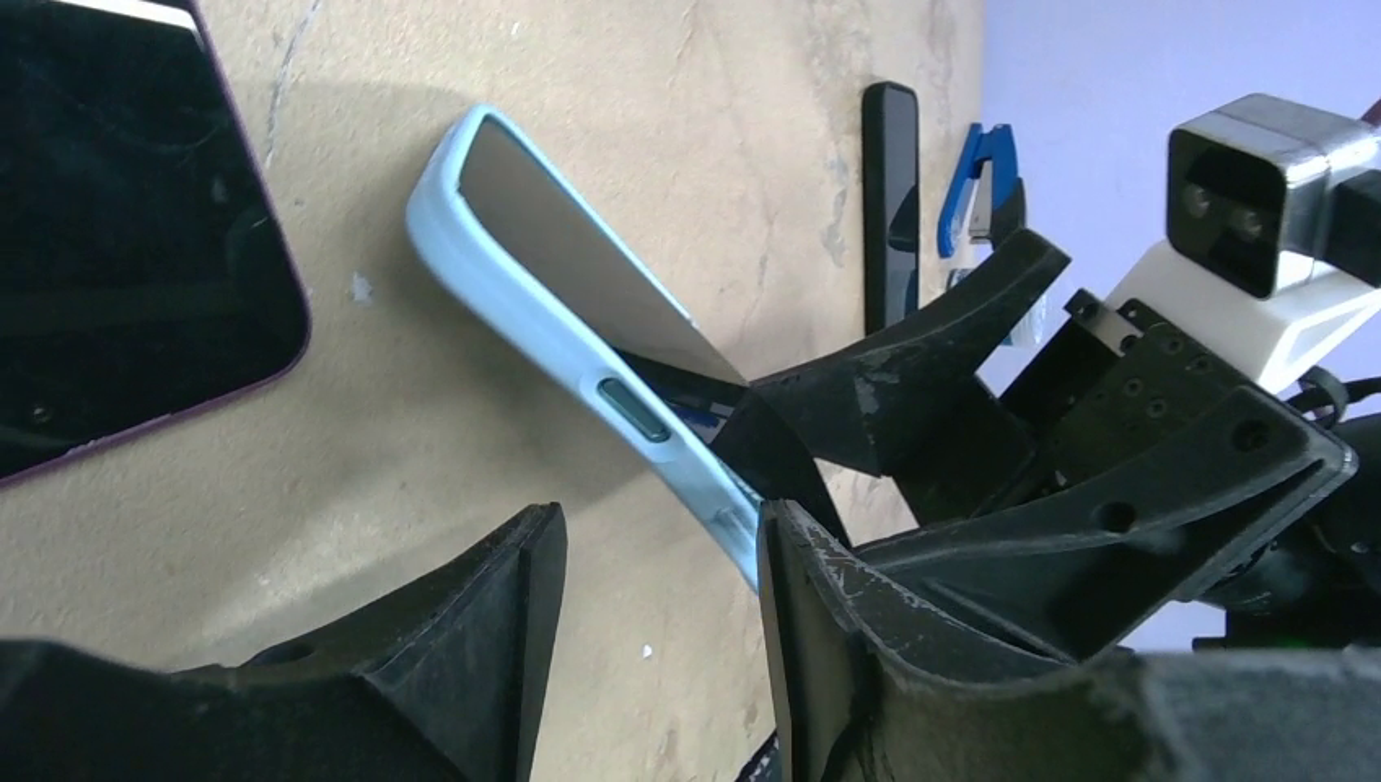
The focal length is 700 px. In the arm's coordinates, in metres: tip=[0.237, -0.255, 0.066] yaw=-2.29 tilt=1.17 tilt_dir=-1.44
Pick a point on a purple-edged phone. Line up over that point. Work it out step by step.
Purple-edged phone: at (150, 292)
Going straight down, the gripper lands at: (473, 485)
Gap right in the picture ≈ -0.072 m
Gap up in the picture ≈ 0.044 m
Picture right, in the arm's axes = (cos(yaw), sin(yaw)) = (cos(-2.29), sin(-2.29)) = (-0.659, -0.752)
Picture up, in the arm's axes = (-sin(yaw), cos(yaw)) = (0.752, -0.659)
Move = gap right × picture right + gap up × picture up = -0.072 × (-0.659, -0.752) + 0.044 × (0.752, -0.659) = (0.081, 0.025) m
Target = tip + move = (0.237, -0.255) + (0.081, 0.025) = (0.318, -0.230) m
Length of the move = √(0.081² + 0.025²) = 0.085 m
Lined up before the move (within 0.02 m)? 0.085 ≥ 0.02, so no
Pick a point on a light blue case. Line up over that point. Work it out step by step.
Light blue case: at (473, 264)
Going straight down, the gripper lands at: (473, 485)
Gap right in the picture ≈ -0.039 m
Gap up in the picture ≈ 0.049 m
Picture right, in the arm's axes = (cos(yaw), sin(yaw)) = (cos(-2.29), sin(-2.29)) = (-0.659, -0.752)
Picture up, in the arm's axes = (-sin(yaw), cos(yaw)) = (0.752, -0.659)
Move = gap right × picture right + gap up × picture up = -0.039 × (-0.659, -0.752) + 0.049 × (0.752, -0.659) = (0.063, -0.003) m
Target = tip + move = (0.237, -0.255) + (0.063, -0.003) = (0.300, -0.258) m
Length of the move = √(0.063² + (-0.003)²) = 0.063 m
Lined up before the move (within 0.02 m)? 0.063 ≥ 0.02, so no
